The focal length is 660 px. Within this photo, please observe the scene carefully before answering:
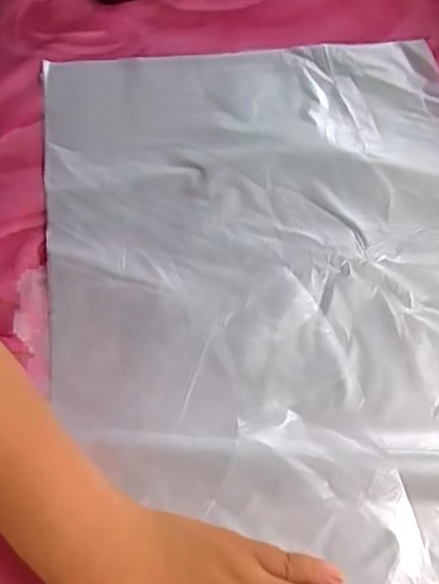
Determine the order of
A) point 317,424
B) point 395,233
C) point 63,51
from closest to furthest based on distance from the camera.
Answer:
point 317,424
point 395,233
point 63,51

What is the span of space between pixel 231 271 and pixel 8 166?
0.17m

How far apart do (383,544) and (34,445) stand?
0.19m

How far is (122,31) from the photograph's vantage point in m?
0.52

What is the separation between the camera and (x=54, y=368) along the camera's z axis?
38.6 centimetres

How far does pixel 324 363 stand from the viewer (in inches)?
15.60

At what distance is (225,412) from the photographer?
379mm

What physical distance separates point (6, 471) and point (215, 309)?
162 millimetres

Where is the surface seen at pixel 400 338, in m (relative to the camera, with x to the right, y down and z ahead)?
(0.111, 0.028, 0.407)

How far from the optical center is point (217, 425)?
375 millimetres

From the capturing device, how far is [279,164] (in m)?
0.46

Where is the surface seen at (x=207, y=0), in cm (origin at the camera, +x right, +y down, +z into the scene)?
(-1.0, -24.5, 54.3)

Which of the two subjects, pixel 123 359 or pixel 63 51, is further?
pixel 63 51

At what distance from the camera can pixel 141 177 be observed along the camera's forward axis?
0.45 m

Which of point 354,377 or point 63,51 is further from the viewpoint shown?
point 63,51

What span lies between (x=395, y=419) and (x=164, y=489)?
136 mm

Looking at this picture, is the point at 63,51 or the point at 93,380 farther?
the point at 63,51

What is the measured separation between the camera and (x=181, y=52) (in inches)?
20.25

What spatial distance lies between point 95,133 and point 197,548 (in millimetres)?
291

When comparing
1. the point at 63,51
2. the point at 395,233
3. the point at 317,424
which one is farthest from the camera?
the point at 63,51

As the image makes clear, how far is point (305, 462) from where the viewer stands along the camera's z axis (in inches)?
14.42

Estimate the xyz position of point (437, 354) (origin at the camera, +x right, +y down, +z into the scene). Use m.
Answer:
(0.132, 0.037, 0.404)

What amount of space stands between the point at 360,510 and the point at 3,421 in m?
0.19
